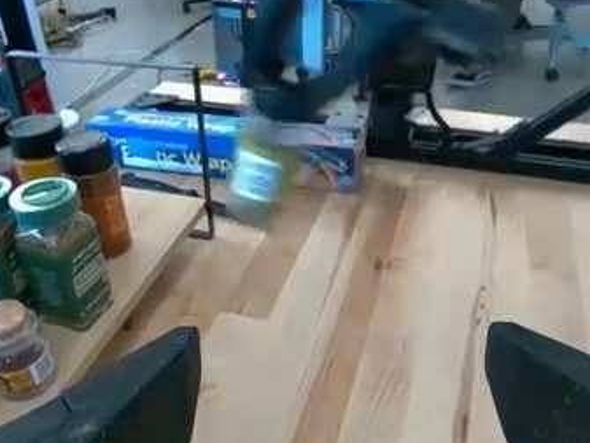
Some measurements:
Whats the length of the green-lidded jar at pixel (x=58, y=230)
That's around 11.2 cm.
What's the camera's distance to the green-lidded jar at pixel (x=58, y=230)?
About 38.0 cm.
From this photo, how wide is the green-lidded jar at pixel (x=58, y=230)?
About 5.3 cm across.
